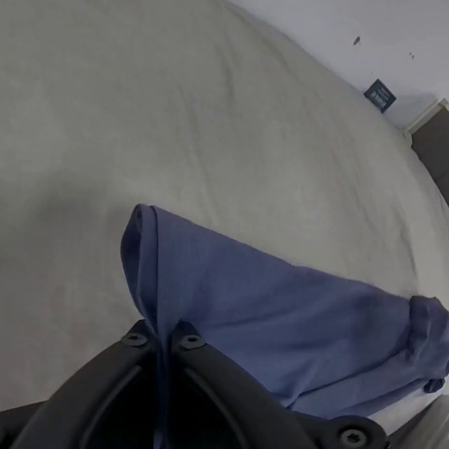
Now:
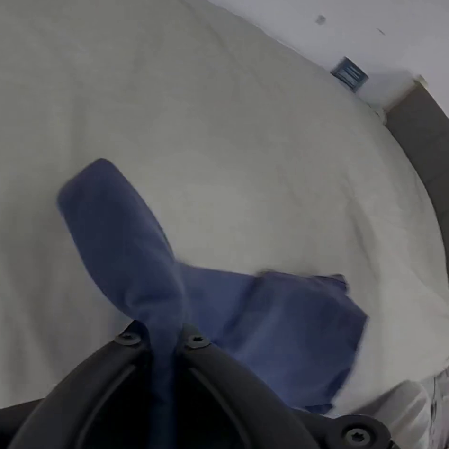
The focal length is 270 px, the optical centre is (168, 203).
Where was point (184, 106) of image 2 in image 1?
[279, 126]
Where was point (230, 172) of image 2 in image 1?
[326, 196]
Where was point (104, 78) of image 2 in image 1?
[206, 88]
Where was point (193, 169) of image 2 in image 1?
[301, 193]
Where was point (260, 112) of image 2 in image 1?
[331, 135]
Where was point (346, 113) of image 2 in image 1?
[383, 135]
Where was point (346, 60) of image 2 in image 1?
[378, 82]
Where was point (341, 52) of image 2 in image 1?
[374, 74]
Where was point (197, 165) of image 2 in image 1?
[302, 188]
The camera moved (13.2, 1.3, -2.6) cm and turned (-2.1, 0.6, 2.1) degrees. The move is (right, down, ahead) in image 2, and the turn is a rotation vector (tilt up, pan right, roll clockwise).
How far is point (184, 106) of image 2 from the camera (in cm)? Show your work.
In image 1: (279, 126)
Lens distortion: too large to triangulate
Depth by eye: about 39.6 cm
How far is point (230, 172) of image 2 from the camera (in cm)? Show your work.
In image 1: (326, 196)
Lens distortion: too large to triangulate
Depth by eye: about 37.1 cm
